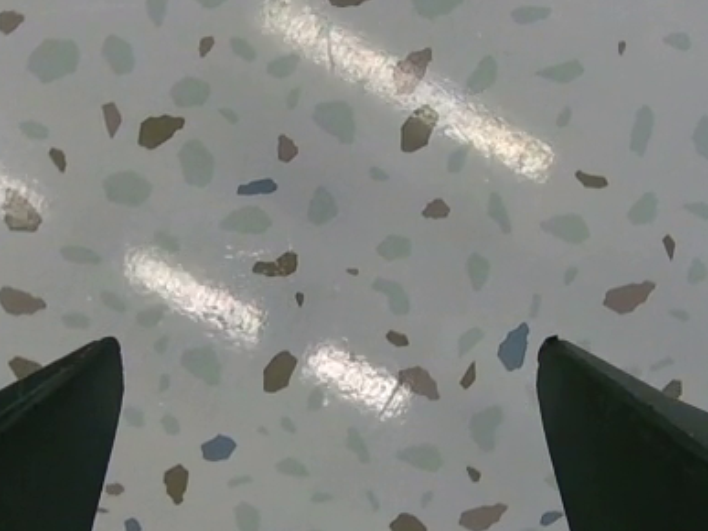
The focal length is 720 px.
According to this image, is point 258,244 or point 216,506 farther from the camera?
point 216,506

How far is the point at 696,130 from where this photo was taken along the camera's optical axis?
0.299 meters

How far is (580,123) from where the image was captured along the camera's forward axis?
297 millimetres

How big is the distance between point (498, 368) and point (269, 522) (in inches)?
4.95

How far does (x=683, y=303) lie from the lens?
31.4cm

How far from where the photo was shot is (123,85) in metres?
0.287

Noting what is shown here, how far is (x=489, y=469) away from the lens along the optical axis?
0.327 meters

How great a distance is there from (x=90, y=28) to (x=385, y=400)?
19.7 centimetres

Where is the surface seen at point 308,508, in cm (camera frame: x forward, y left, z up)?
(32.8, 2.1, -11.1)

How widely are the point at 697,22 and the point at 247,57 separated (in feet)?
0.593

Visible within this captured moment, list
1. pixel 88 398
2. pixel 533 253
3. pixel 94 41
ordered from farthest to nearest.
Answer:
pixel 533 253 → pixel 94 41 → pixel 88 398

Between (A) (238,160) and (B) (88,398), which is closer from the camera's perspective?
(B) (88,398)

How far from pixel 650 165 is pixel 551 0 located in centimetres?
7.9

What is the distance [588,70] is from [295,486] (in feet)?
0.716

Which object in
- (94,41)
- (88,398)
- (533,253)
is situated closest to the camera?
(88,398)

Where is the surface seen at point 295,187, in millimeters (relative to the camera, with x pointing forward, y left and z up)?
(298, 24, 32)

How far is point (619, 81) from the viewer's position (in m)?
0.294

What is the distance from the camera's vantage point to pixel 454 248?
12.03 inches

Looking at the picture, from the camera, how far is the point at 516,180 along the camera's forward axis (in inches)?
11.83

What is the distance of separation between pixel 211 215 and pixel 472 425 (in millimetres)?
147

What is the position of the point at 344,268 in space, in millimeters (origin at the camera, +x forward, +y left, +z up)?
(306, 4, -1)

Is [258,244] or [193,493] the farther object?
[193,493]

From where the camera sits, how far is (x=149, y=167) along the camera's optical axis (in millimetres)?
294
